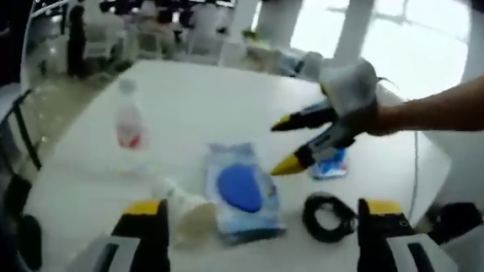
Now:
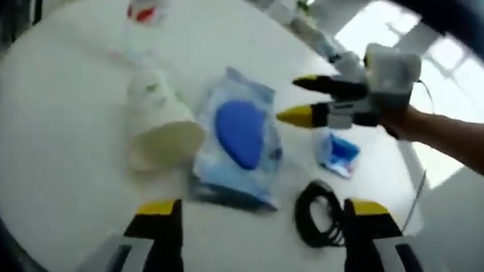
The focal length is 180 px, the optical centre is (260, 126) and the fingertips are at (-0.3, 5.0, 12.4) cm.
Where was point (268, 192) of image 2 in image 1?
[277, 220]
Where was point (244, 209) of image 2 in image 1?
[263, 238]
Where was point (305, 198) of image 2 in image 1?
[308, 210]
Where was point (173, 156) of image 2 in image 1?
[202, 227]
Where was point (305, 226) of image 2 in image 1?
[317, 230]
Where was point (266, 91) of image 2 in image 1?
[248, 147]
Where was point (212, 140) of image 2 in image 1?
[222, 204]
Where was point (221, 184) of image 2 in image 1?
[240, 229]
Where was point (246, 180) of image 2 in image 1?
[256, 219]
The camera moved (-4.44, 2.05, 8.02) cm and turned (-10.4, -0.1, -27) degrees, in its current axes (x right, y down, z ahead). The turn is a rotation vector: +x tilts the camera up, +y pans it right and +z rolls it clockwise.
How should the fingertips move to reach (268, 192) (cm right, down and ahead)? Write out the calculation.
Same point in image 1: (277, 220)
Lens distortion: too large to triangulate
Estimated depth ≈ 21.2 cm
Right of the camera ≈ 1.1 cm
Down from the camera ≈ 8.2 cm
Offset = (right, down, depth) − fingertips = (1.1, 8.2, 21.2) − (-0.3, 5.0, 12.4) = (1.4, 3.2, 8.8) cm
If I closed now, would that point be between the fingertips? no
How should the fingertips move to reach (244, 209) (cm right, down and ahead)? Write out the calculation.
Same point in image 1: (263, 238)
Lens distortion: too large to triangulate
Estimated depth ≈ 18.5 cm
Right of the camera ≈ -1.8 cm
Down from the camera ≈ 9.2 cm
Offset = (right, down, depth) − fingertips = (-1.8, 9.2, 18.5) − (-0.3, 5.0, 12.4) = (-1.5, 4.2, 6.1) cm
If I closed now, would that point be between the fingertips? no
